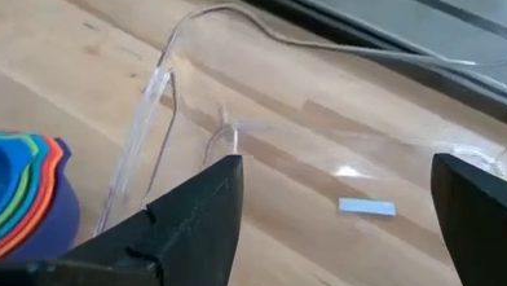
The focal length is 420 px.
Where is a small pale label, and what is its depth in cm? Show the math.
Location: (366, 207)
Edge pixels: (337, 204), (394, 209)
Apparent span = sqrt((394 - 337)**2 + (209 - 204)**2) = 57 px
True span ~ 4.0 cm
Distance = focal length * true span / apparent span = 420 * 4.0 / 57 = 29.5 cm
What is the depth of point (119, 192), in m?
0.282
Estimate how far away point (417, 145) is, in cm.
33.2
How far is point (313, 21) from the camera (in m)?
0.391
